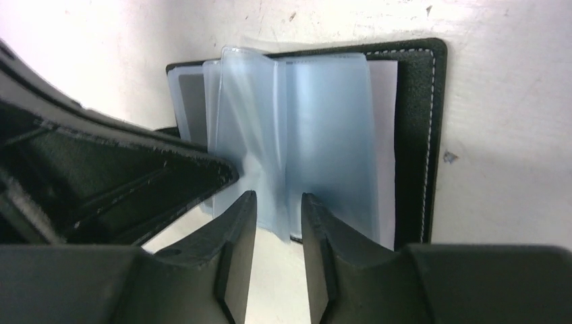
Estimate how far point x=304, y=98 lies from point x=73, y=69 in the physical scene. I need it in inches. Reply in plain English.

I'd say 11in.

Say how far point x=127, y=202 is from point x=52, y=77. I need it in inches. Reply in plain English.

Close to 11in.

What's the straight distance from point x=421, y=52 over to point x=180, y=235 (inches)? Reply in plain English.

Roughly 10in in a straight line.

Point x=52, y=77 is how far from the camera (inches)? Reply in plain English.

Around 13in.

